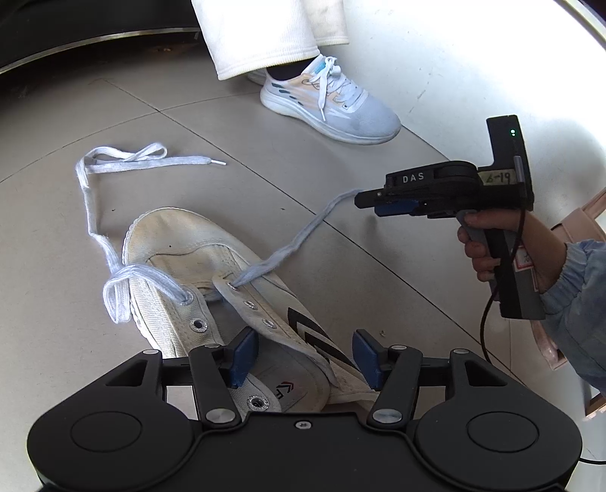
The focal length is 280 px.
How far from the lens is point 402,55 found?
66.1 centimetres

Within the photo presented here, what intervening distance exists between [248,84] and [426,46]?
555 millimetres

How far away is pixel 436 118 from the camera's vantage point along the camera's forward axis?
0.74 metres

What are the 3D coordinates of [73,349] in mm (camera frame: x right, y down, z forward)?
(-156, 55, 137)

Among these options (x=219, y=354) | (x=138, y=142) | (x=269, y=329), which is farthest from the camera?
(x=138, y=142)

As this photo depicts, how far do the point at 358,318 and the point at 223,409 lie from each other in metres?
0.21

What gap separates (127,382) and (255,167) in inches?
11.76

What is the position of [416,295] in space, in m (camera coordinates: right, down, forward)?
(0.124, 0.033, 0.323)

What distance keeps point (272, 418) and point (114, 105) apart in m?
0.44

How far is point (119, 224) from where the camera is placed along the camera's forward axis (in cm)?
20.5

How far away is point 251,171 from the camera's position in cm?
32.1

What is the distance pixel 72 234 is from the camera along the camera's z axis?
0.583 feet

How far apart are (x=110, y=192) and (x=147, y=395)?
0.778 ft

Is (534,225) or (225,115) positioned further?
(225,115)

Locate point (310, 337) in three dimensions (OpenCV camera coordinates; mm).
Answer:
(-1, 43, 176)

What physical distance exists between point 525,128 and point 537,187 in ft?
0.67

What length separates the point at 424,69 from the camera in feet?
2.17

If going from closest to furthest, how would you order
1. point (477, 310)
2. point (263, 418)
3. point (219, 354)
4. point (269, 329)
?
point (263, 418) < point (219, 354) < point (269, 329) < point (477, 310)

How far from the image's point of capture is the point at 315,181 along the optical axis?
36.7cm

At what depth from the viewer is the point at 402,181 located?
23.1 centimetres

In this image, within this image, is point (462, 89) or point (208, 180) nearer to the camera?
point (208, 180)

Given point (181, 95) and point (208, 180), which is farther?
point (181, 95)

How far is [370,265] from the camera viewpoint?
317mm
